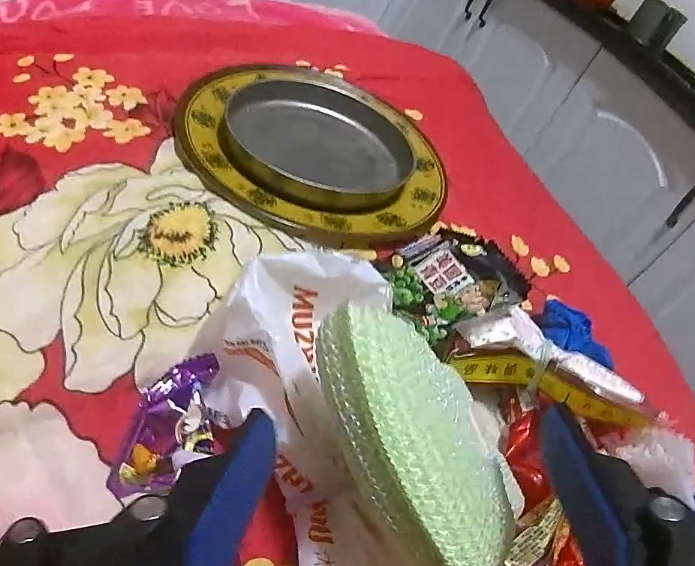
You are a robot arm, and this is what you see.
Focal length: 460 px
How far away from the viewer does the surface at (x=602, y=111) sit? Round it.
79cm, roughly.
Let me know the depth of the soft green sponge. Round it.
I'd say 10cm.
